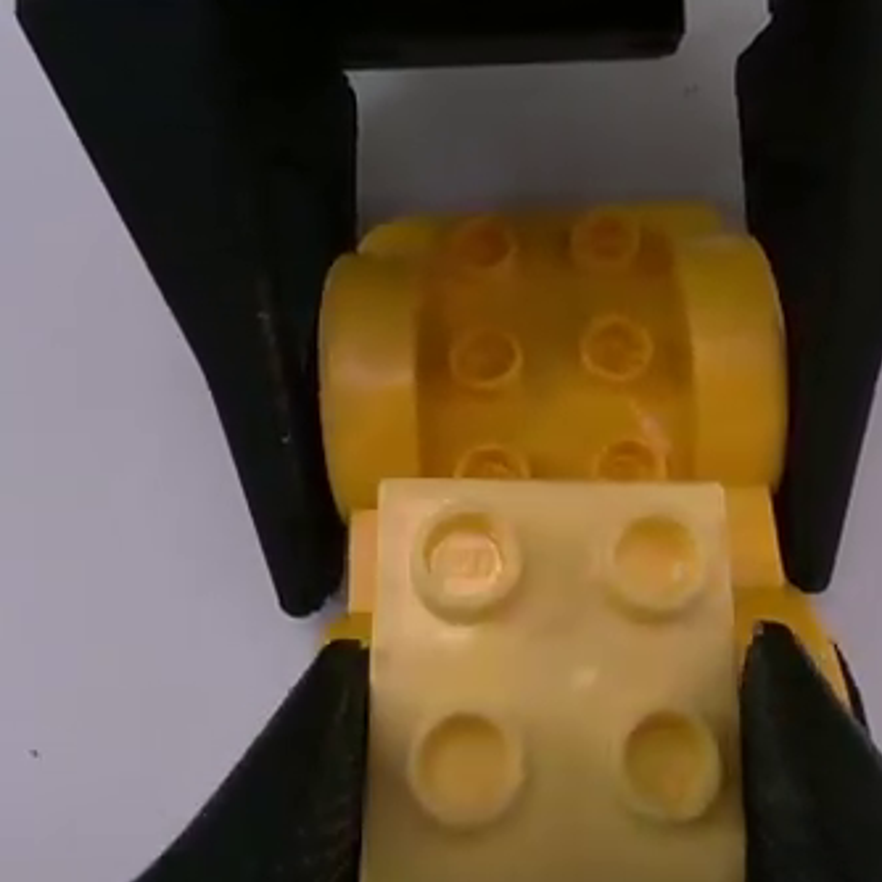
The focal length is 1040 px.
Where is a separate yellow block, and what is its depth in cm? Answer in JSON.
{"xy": [555, 727], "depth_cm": 8.3}
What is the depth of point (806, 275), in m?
0.114
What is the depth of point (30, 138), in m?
0.174
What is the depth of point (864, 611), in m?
0.138
